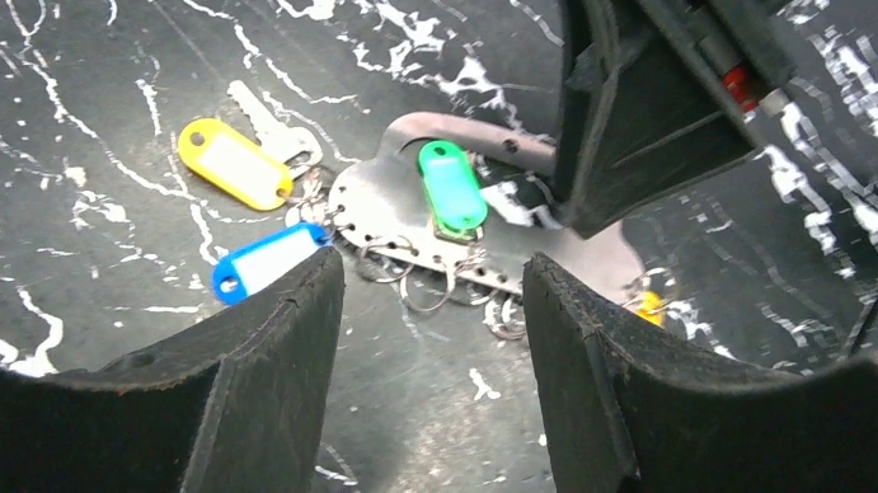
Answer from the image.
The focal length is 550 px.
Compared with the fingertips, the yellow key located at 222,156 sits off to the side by 3.4 inches left.
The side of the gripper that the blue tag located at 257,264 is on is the left.
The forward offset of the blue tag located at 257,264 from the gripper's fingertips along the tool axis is 1.4 inches.
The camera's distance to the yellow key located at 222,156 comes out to 8.8 inches.
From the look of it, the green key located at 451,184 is 9.7 inches from the camera.
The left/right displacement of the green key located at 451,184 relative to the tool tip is 0.3 inches right.
